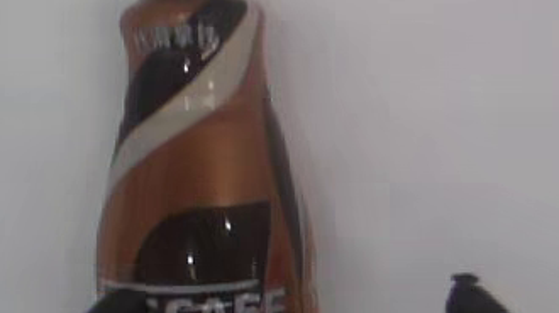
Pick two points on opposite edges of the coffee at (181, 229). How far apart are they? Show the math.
Physical size: about 5.1 cm
Edges: (98, 238), (302, 217)
Size in pixels = sqrt((302 - 98)^2 + (238 - 217)^2) = 205 px
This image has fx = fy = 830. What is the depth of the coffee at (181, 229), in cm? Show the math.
Depth = focal length * physical size / size in pixels = 830 * 5.1 / 205 = 20.6 cm
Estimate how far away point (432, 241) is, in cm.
25.5
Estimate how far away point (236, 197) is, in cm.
19.9
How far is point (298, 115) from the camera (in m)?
0.25
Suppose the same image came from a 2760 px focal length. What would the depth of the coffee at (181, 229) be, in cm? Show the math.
Depth = focal length * physical size / size in pixels = 2760 * 5.1 / 205 = 68.7 cm
